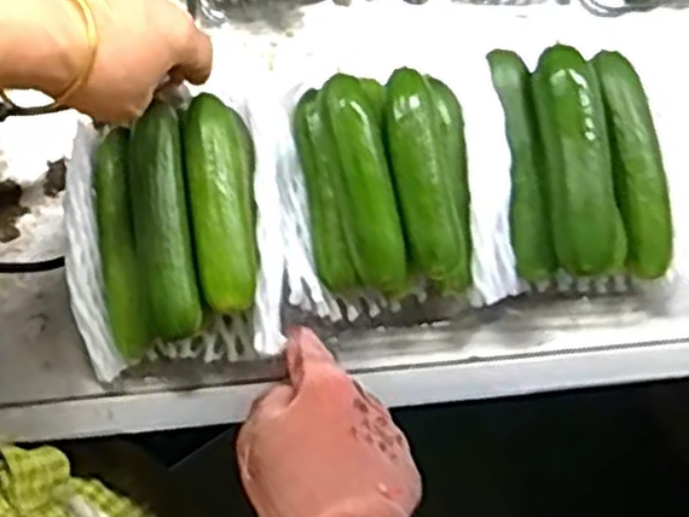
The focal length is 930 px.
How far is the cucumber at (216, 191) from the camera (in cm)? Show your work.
Edges: (212, 94), (228, 316)
True span ≈ 12.2 cm
Apparent span = √((228 - 212)² + (316 - 94)²) = 223 px
Depth = focal length · true span / apparent span = 930 · 12.2 / 223 = 50.9 cm
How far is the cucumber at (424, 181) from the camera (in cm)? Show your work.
Edges: (416, 70), (439, 296)
True span ≈ 12.5 cm
Apparent span = √((439 - 416)² + (296 - 70)²) = 227 px
Depth = focal length · true span / apparent span = 930 · 12.5 / 227 = 51.2 cm
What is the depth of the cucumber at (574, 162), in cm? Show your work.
Edges: (560, 45), (593, 278)
True span ≈ 13.0 cm
Apparent span = √((593 - 560)² + (278 - 45)²) = 235 px
Depth = focal length · true span / apparent span = 930 · 13.0 / 235 = 51.4 cm
